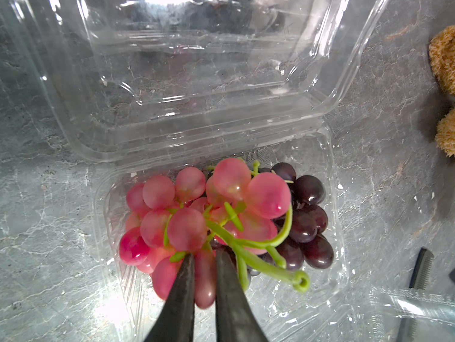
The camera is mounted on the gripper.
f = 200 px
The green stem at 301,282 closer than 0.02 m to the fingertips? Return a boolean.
False
